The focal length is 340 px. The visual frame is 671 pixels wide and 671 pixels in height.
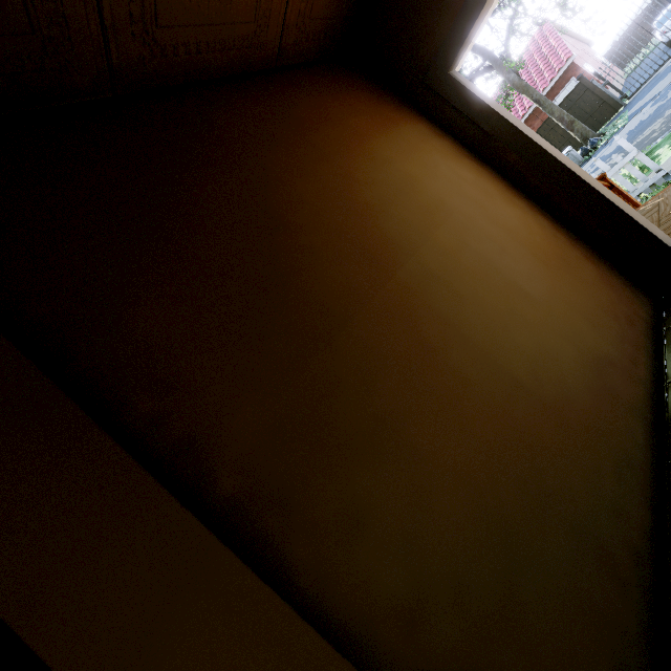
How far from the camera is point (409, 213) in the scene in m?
1.74

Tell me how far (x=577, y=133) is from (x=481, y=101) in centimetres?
1862

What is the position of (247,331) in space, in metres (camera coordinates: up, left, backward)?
(0.01, 0.28, -1.08)

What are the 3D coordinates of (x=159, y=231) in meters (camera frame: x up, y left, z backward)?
(0.36, 0.60, -1.15)

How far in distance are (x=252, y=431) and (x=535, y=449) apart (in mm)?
1052

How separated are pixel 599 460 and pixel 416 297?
3.23 ft

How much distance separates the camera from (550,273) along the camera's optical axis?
6.41 ft

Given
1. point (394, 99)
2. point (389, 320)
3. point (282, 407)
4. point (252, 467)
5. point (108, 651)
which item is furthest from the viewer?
point (394, 99)

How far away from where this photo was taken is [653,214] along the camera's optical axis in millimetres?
3336

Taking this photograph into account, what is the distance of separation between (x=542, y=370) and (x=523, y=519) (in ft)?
2.21

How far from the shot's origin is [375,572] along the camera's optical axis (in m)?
0.87

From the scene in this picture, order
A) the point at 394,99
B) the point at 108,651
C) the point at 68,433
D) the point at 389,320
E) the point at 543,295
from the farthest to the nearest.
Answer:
the point at 394,99 → the point at 543,295 → the point at 389,320 → the point at 68,433 → the point at 108,651

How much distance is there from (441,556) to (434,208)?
1620 millimetres

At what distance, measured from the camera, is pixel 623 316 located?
201 cm

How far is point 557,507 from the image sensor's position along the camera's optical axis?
1.17 metres

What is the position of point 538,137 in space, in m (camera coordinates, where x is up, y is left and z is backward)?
(1.33, -1.36, -2.25)

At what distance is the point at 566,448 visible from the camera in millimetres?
1325

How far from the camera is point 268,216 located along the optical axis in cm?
137

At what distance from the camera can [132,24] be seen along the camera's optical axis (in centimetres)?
126

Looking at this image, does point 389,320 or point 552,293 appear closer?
point 389,320

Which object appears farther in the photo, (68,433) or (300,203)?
(300,203)

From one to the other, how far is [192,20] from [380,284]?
1.37m

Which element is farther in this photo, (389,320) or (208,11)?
(208,11)
